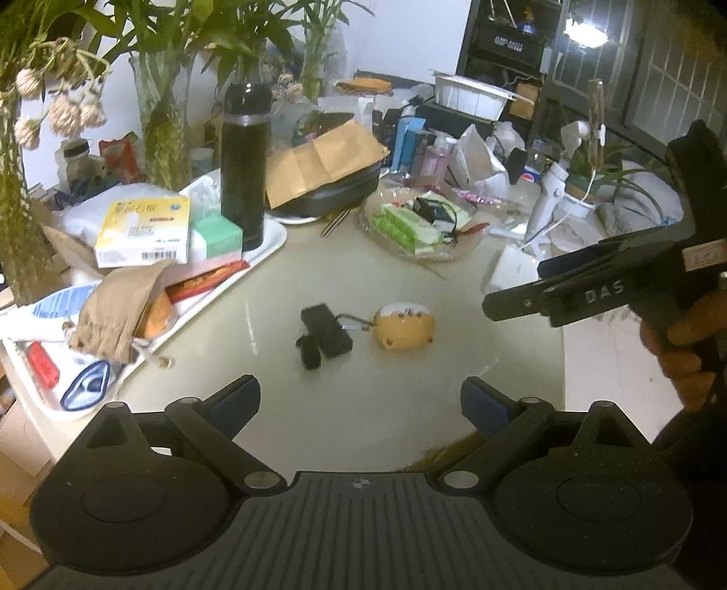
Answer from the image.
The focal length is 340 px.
**Estimate the camera's range to the black box seen at column 326, row 329.**
37.0 centimeters

**Depth of the brown pouch seen at column 116, row 303 minus depth of pixel column 422, row 578?**
22.5 centimeters

**distance camera pixel column 290, row 296**
42.4 centimeters

**dist pixel column 283, row 266 to the yellow animal-shaped case seen at column 403, row 326?**
20.4 centimeters

**In this picture, how far from the camera is the small black cylinder seen at column 309, row 352?**
34.2 centimeters

**What's the range from the camera to the yellow animal-shaped case seen at column 403, row 326?**
36.0 centimeters

**50 centimeters: is pixel column 177, row 265 farther than that from the camera?**
Nope

